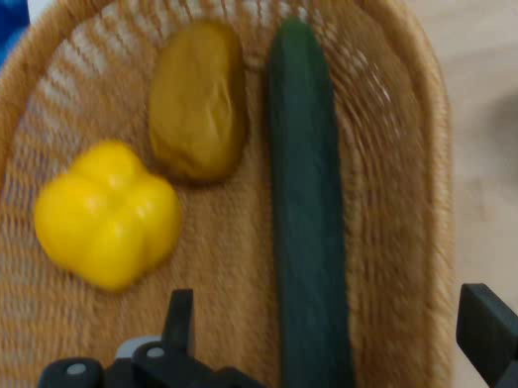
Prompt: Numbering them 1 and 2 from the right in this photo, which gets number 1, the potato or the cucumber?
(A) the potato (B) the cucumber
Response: (B) the cucumber

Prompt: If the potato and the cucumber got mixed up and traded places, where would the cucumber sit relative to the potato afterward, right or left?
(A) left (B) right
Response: (A) left

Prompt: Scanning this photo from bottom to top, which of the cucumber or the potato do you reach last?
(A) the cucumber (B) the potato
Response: (B) the potato

